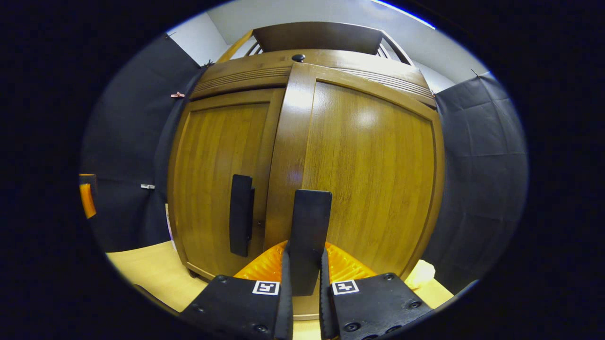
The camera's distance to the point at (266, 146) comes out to 23 cm.
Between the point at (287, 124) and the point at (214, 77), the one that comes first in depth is the point at (287, 124).
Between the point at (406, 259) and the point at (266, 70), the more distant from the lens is the point at (266, 70).
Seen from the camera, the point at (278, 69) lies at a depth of 24 cm.
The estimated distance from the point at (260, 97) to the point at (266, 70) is 8 cm.
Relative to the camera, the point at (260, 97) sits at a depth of 24 cm.
